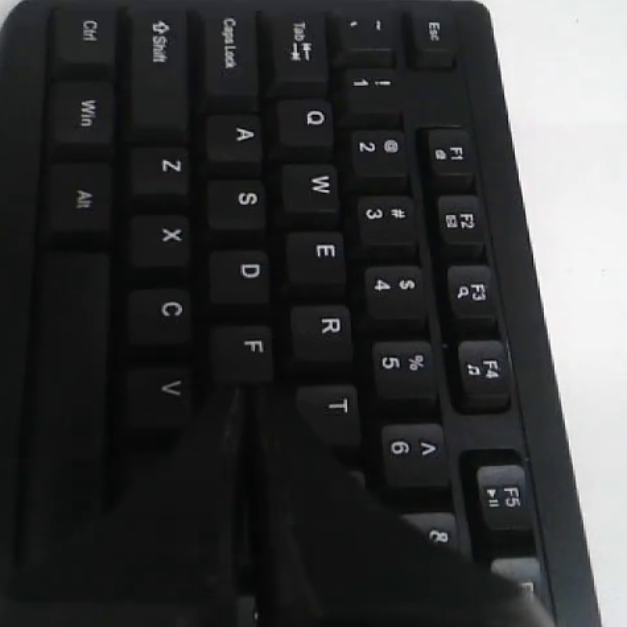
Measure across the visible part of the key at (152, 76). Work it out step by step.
Real size ≈ 1.5 cm
Edge pixels: (130, 76), (188, 76)
Size in the image = 188 - 130 = 58 px
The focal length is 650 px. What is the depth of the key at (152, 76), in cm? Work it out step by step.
Depth = focal length * real size / size in the image = 650 * 1.5 / 58 = 16.8 cm
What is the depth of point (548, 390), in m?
0.156
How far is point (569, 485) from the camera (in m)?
0.149
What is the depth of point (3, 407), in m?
0.146
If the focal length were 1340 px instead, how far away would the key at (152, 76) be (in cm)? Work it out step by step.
Depth = focal length * real size / size in the image = 1340 * 1.5 / 58 = 34.7 cm
